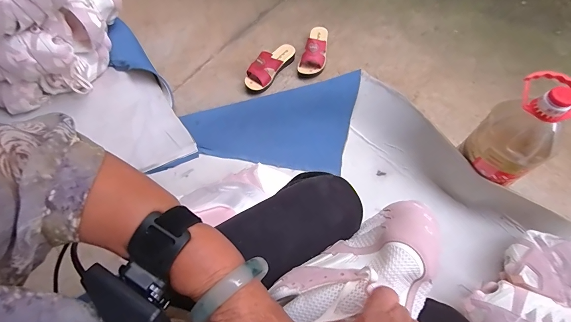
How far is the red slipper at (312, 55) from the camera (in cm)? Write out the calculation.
Edge pixels: (325, 27), (306, 77)
Physical span across the line of sight ≈ 18.7 cm
Span in the image = √((325 − 306)² + (77 − 27)²) = 53 px
Focal length ≈ 310 px
Distance = focal length × physical span / span in the image = 310 × 18.7 / 53 = 109.4 cm
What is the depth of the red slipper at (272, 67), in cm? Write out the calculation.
Edge pixels: (289, 44), (248, 89)
Physical span across the line of sight ≈ 21.0 cm
Span in the image = √((289 − 248)² + (89 − 44)²) = 61 px
Distance = focal length × physical span / span in the image = 310 × 21.0 / 61 = 106.7 cm
